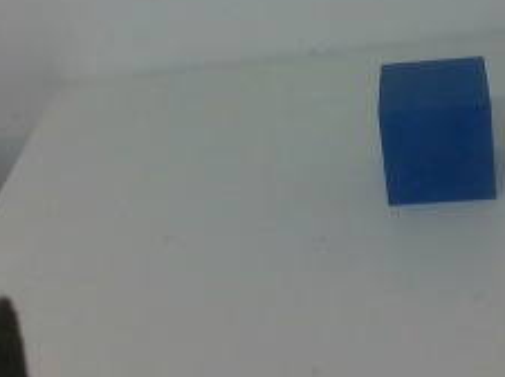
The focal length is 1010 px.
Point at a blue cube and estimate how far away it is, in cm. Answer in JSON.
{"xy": [434, 104], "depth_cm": 44.9}
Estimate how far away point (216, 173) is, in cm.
53.7
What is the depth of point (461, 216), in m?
0.47
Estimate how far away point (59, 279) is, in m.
0.47
